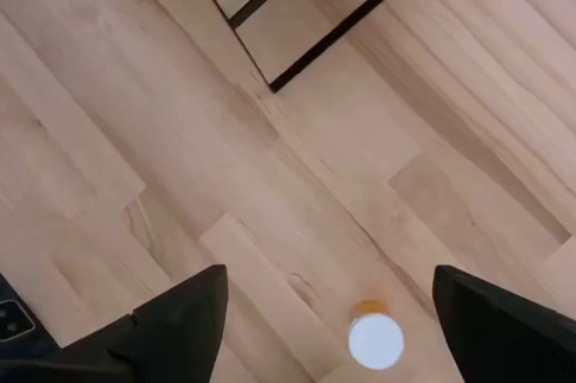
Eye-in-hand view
The estimated width of the white cap is 4.3 centimeters.
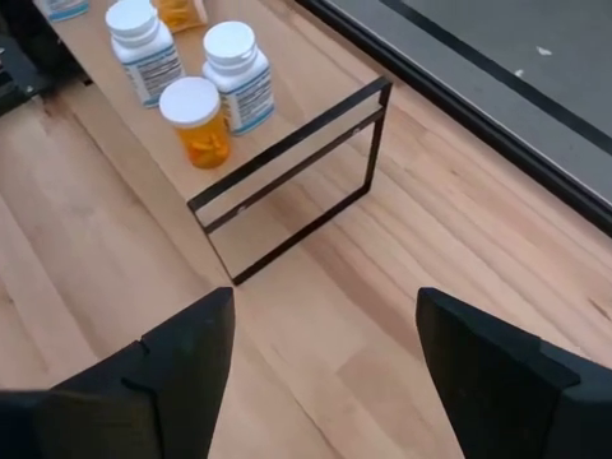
The estimated width of the orange medicine bottle seen at x=190, y=100 is 4.1 centimeters.
